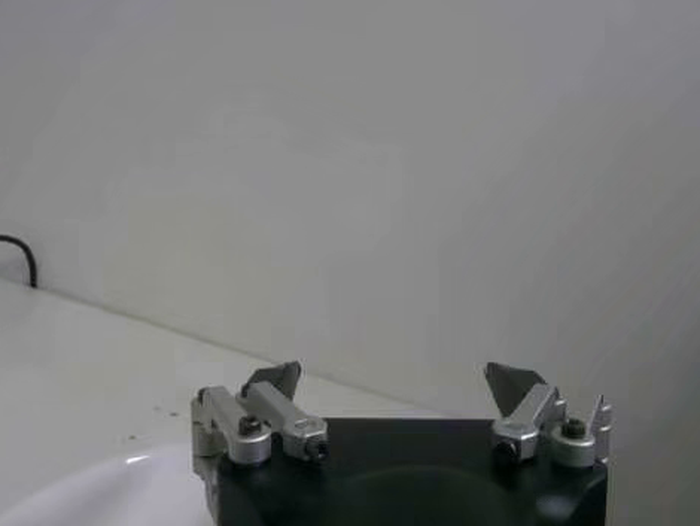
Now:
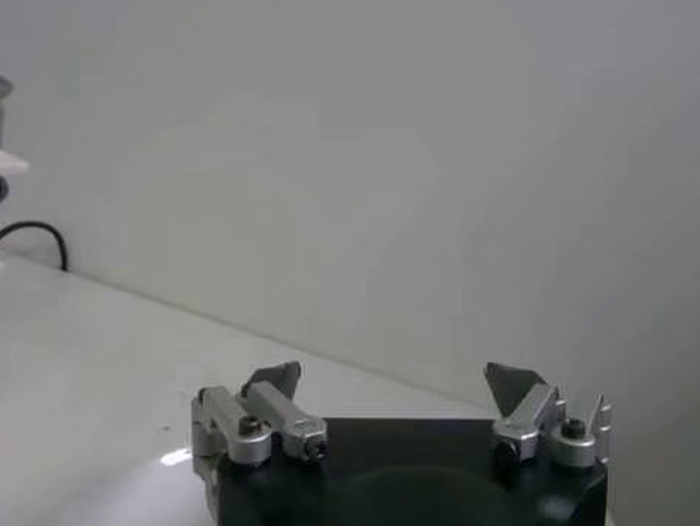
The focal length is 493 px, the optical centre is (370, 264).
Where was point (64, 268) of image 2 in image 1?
[33, 285]
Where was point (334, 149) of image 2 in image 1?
[310, 160]
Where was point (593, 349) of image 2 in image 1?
[574, 356]
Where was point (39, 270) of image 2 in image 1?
[5, 285]
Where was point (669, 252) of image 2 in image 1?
[643, 257]
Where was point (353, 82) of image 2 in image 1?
[329, 93]
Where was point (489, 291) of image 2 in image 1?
[468, 299]
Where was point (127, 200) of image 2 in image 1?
[100, 213]
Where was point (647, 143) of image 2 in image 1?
[616, 150]
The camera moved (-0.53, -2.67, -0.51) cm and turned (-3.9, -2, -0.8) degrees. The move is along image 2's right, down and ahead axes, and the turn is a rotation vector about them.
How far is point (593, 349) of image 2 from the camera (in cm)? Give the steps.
Match in image 1: (574, 356)
Lens distortion: small
Corrected for the turn = (574, 356) rotated by (3.9, 2, 0.8) degrees = (591, 326)
Parallax in y = 326 - 349 = -23 px
Pixels from centre = 326 - 264 = 62 px
Depth = (focal length * move down - pixels from centre * move ahead) / parallax = (493 * (-2.67) - 62 * (-0.51)) / (-23) = (-1316.31 - (-31.62)) / (-23) = -1284.69 / (-23) = 55.9 cm
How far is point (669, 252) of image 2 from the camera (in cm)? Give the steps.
Match in image 1: (643, 257)
Lens distortion: small
Corrected for the turn = (643, 257) rotated by (3.9, 2, 0.8) degrees = (667, 227)
Parallax in y = 227 - 252 = -25 px
Pixels from centre = 227 - 264 = -37 px
Depth = (focal length * move down - pixels from centre * move ahead) / parallax = (493 * (-2.67) - (-37) * (-0.51)) / (-25) = (-1316.31 - 18.87) / (-25) = -1335.18 / (-25) = 53.4 cm
